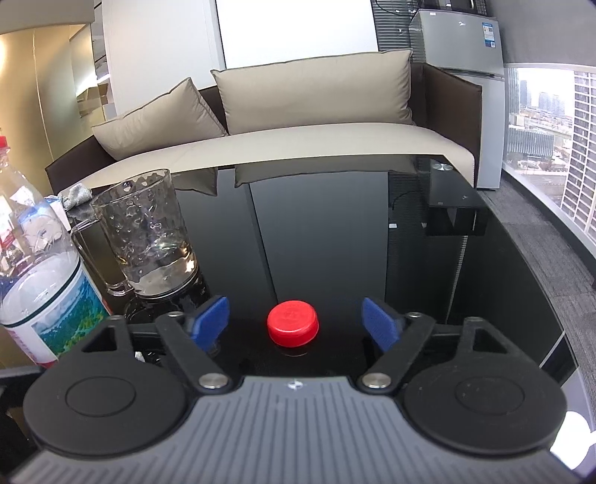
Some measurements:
Query: If the left and right halves of the photo were swapped, would the mug at (x=146, y=238) end up in the right half?
Result: Yes
Query: If you ran np.fliplr on the photo, which side would the grey cloth at (x=76, y=196) appear on, right or left?
Result: Right
Query: Should the operator aim the camera further right or left to push the mug at (x=146, y=238) out of the frame sooner?
Result: Right
